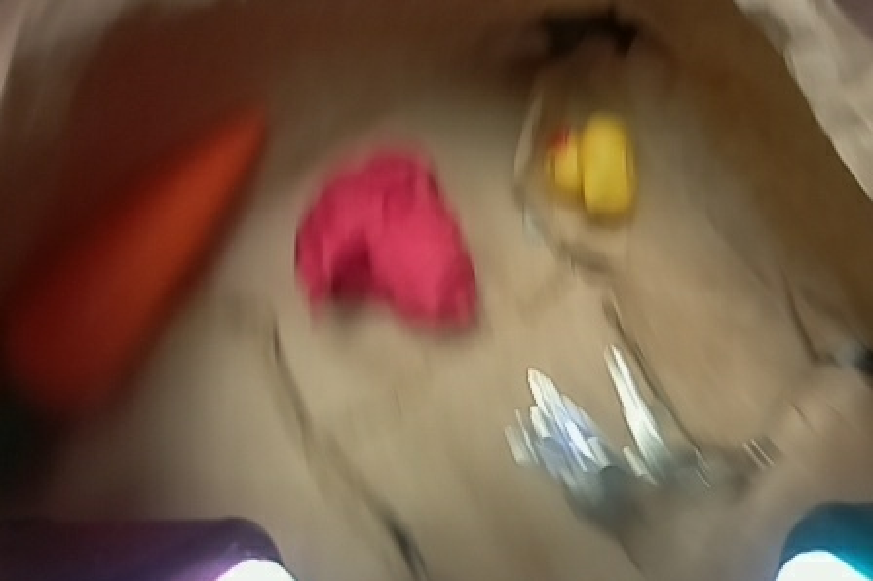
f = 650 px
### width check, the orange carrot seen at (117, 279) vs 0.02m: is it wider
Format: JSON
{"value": true}

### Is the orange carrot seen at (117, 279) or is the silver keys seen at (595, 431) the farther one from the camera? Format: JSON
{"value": "silver keys"}

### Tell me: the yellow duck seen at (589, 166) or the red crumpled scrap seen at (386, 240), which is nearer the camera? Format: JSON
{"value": "red crumpled scrap"}

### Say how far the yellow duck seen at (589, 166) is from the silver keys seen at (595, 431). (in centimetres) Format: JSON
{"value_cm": 8.8}

